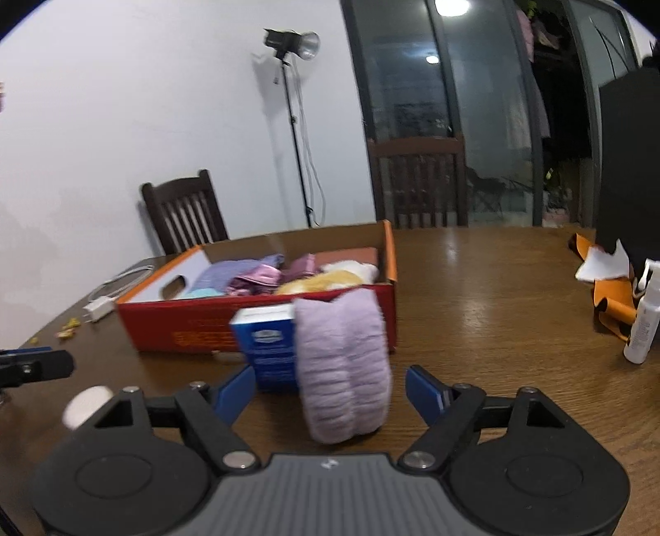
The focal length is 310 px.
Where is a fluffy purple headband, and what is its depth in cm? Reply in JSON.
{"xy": [341, 370], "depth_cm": 17.7}
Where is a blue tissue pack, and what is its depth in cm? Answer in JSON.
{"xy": [267, 351], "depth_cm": 22.5}
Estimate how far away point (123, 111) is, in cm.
68.3
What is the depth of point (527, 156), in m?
1.583
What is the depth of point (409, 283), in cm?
40.1
